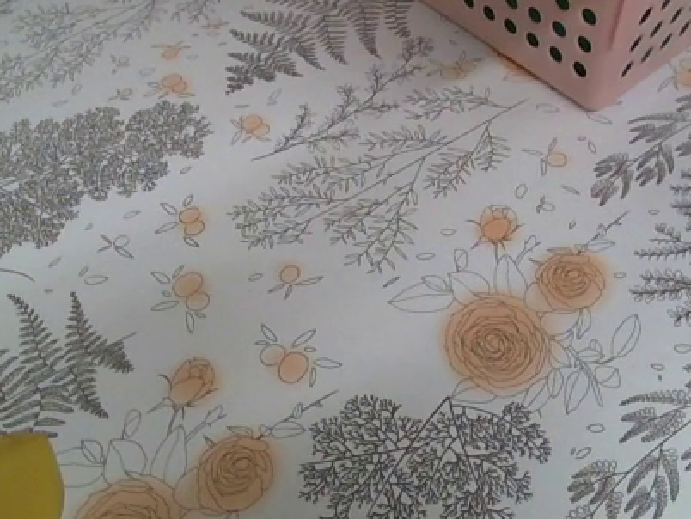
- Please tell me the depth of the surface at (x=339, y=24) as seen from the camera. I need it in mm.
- I'd estimate 374 millimeters.
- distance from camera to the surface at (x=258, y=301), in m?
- Its depth is about 0.28 meters.
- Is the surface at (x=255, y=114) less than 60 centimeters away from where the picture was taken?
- yes
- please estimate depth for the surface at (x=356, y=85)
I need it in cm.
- Maybe 34 centimeters.
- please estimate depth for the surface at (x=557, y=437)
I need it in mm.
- It's roughly 233 millimeters from the lens.
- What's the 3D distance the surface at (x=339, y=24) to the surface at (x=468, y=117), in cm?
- Roughly 10 centimeters in a straight line.
